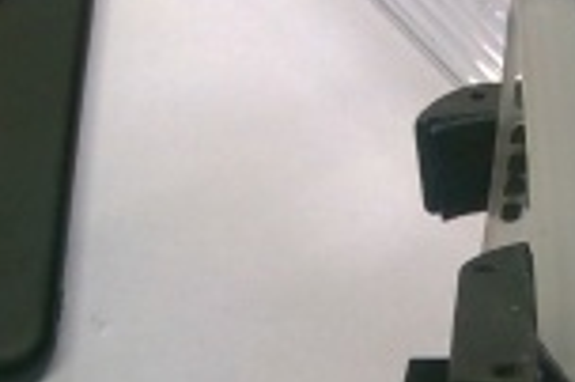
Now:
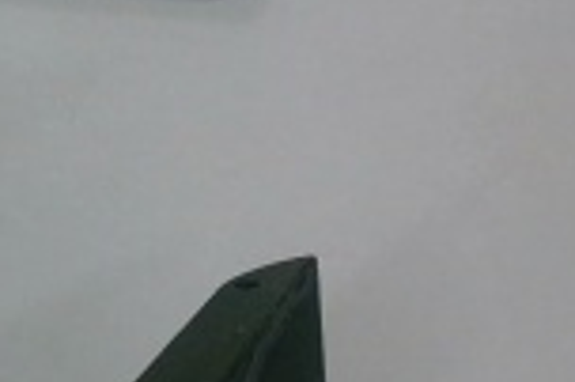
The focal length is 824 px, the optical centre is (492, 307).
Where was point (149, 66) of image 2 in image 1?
out of view
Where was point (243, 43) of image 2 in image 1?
out of view
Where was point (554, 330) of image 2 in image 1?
out of view
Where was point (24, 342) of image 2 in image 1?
out of view
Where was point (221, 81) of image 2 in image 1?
out of view
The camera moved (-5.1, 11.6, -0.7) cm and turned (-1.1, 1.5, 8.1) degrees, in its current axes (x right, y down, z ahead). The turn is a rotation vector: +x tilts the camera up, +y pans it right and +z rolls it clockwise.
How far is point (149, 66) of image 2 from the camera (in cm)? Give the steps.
Match in image 1: out of view, so can't triangulate
Depth: about 19.3 cm
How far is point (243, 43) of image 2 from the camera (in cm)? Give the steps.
Match in image 1: out of view, so can't triangulate
Depth: about 20.7 cm
